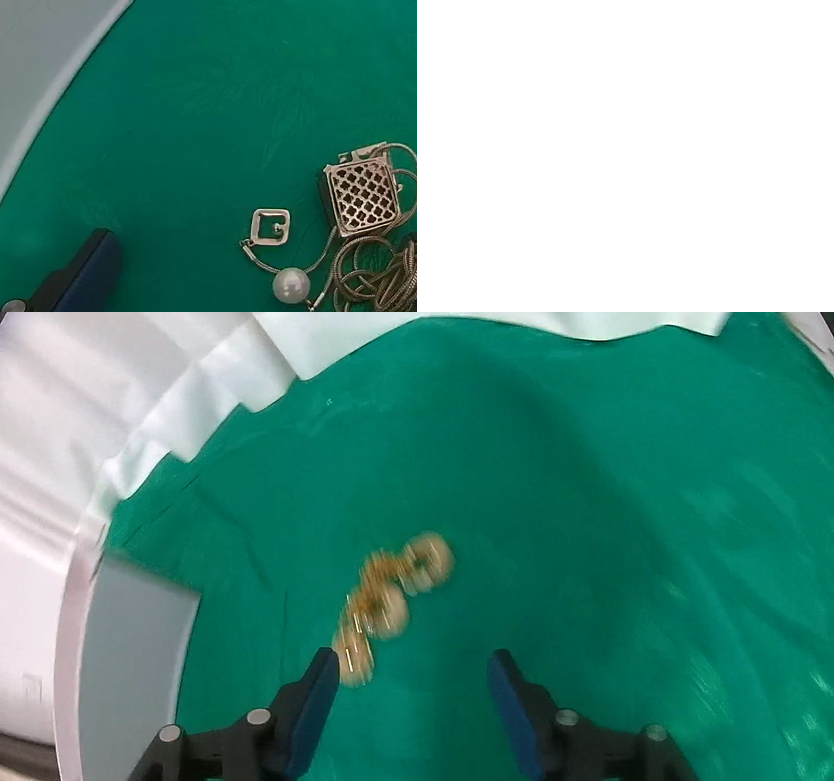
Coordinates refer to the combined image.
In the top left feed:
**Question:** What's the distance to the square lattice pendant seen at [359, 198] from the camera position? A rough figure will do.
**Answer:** 11 cm, roughly.

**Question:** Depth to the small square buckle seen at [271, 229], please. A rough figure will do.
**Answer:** The depth is 11 cm.

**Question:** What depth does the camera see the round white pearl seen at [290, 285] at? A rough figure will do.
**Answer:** It's 10 cm away.

